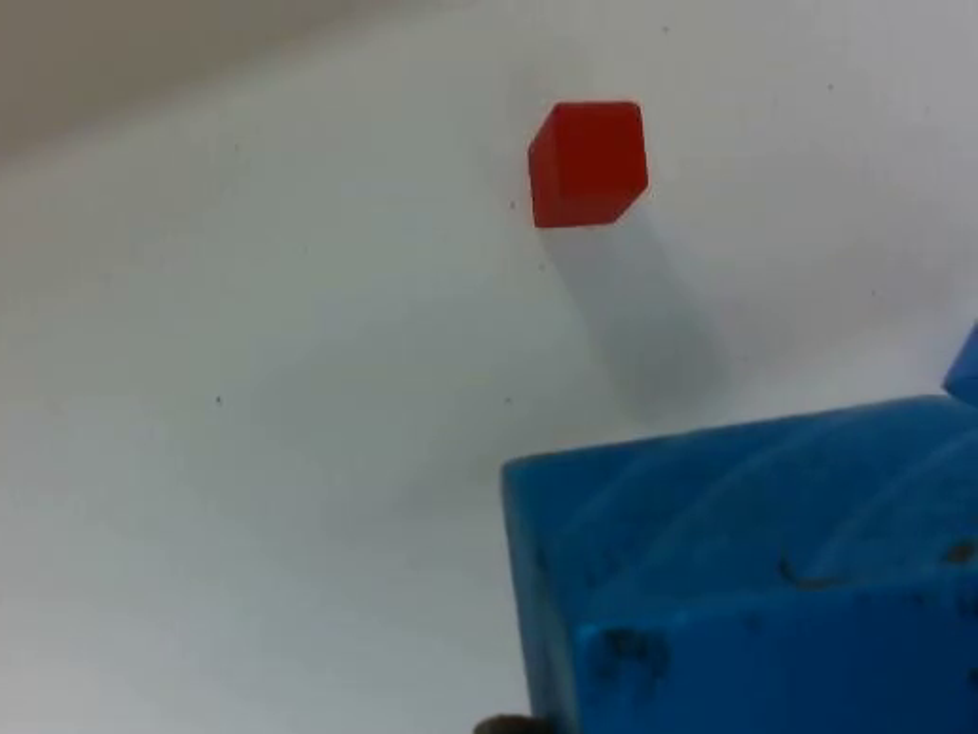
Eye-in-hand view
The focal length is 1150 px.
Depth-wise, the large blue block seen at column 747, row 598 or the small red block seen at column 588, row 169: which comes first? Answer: Should be the large blue block.
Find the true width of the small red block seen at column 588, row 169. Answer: Maybe 3.8 cm.
